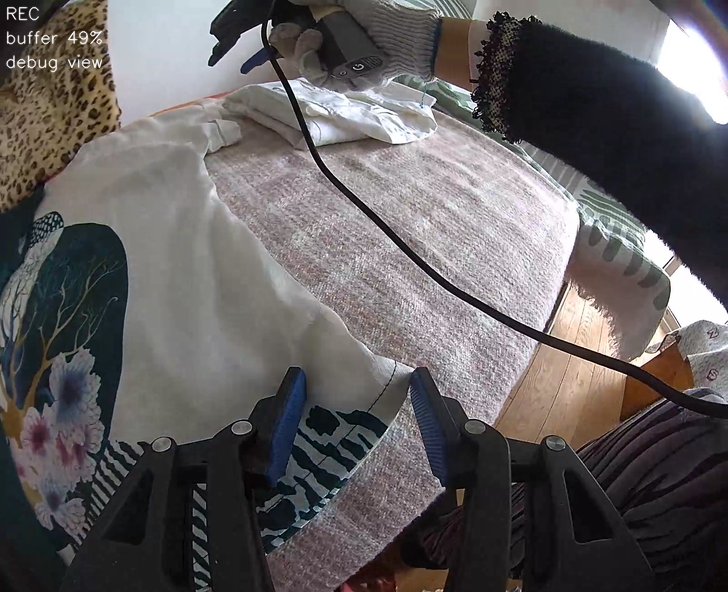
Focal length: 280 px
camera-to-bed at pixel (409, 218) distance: 20.9 centimetres
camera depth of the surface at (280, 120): 24.8 centimetres
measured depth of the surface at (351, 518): 9.4 centimetres
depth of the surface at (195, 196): 19.0 centimetres
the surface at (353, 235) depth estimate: 18.8 centimetres
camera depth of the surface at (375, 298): 16.0 centimetres
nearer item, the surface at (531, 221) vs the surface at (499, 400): the surface at (499, 400)
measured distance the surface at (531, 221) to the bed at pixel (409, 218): 16.2 centimetres
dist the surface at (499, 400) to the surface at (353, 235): 14.0 centimetres
